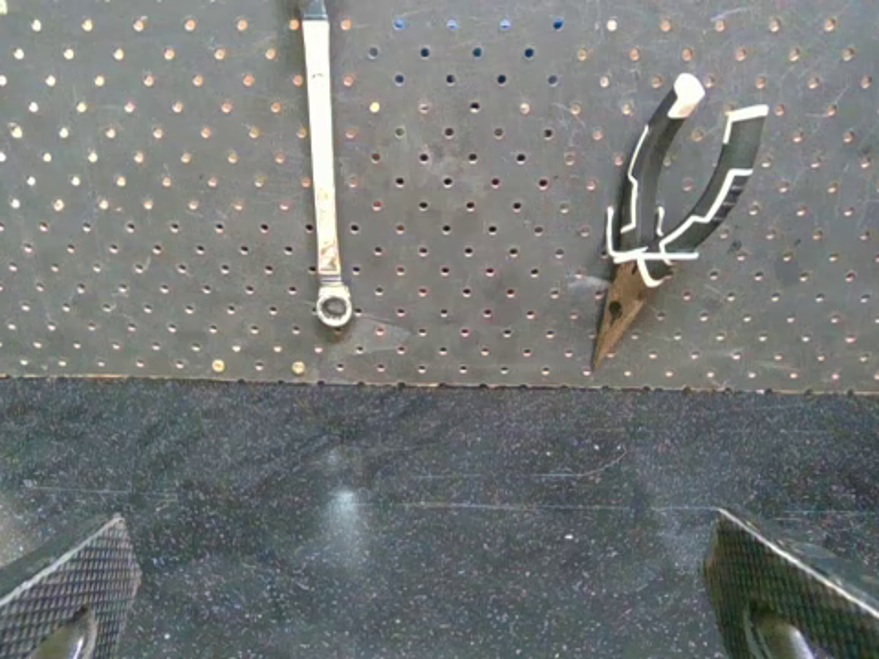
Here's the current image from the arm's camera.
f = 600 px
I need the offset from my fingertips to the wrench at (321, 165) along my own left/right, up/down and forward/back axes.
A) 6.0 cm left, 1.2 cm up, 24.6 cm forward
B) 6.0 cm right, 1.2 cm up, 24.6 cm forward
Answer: A
